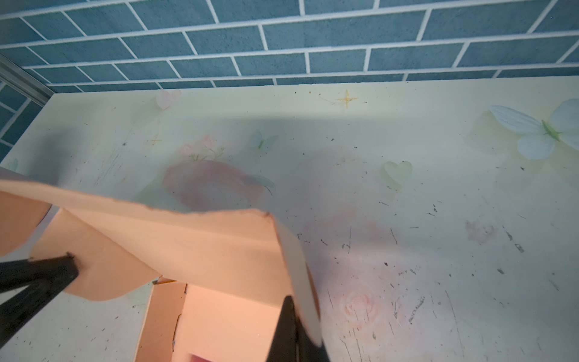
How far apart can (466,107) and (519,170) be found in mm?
103

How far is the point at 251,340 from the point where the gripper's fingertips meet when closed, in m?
0.115

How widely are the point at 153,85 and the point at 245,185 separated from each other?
329mm

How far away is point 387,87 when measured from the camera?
12.99 inches

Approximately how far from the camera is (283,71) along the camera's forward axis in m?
0.358

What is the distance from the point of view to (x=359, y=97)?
331mm

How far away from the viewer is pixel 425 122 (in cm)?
29.3

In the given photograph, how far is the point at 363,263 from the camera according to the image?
0.232 metres

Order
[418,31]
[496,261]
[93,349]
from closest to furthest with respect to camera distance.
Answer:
[496,261]
[93,349]
[418,31]

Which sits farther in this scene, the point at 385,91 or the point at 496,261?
the point at 385,91

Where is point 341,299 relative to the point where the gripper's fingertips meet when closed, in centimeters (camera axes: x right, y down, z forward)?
(5.2, 6.2, 12.5)

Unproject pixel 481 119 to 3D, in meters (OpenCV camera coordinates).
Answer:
(0.262, -0.089, 0.282)

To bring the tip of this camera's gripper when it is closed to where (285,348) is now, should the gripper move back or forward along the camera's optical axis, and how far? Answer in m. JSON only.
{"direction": "back", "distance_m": 0.031}

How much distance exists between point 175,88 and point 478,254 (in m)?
0.559

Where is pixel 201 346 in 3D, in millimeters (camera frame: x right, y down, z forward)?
(-82, 133, 183)

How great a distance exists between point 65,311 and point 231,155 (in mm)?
284

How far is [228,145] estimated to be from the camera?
332mm

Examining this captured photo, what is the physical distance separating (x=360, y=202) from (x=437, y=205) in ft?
0.290

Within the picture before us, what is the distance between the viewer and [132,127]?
38.5 cm

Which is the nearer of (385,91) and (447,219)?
(447,219)

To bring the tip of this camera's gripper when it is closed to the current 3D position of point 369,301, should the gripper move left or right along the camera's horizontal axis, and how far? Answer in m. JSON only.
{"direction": "right", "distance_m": 0.081}

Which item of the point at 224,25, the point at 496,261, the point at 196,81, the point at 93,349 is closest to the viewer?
the point at 496,261

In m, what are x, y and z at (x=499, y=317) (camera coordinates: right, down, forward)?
(0.199, 0.115, 0.194)

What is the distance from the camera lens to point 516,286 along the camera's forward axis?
20.2 centimetres

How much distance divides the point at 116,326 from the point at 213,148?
0.816 ft

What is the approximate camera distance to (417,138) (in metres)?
0.285

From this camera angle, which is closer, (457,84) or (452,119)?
(452,119)
